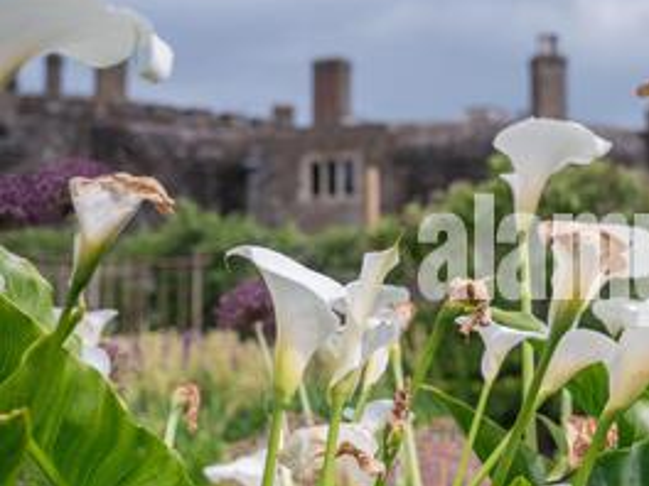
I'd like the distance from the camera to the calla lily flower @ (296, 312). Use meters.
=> 2.336 meters
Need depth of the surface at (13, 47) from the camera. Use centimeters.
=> 215.7 centimeters
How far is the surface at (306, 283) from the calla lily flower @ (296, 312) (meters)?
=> 0.047 meters
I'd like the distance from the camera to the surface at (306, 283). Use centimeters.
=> 230.2 centimeters
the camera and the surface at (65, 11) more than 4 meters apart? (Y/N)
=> N
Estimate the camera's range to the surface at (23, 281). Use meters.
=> 2.691 meters
